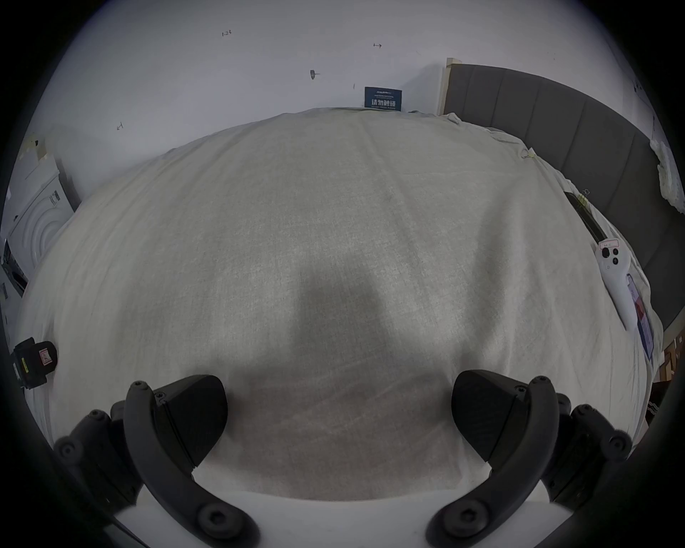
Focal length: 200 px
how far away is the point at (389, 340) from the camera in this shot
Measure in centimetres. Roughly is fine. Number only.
9

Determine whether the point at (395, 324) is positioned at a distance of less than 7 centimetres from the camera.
No.

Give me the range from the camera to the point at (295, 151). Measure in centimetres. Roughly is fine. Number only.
25

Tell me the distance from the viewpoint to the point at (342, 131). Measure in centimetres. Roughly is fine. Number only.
31

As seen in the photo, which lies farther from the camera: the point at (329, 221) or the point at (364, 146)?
point at (364, 146)

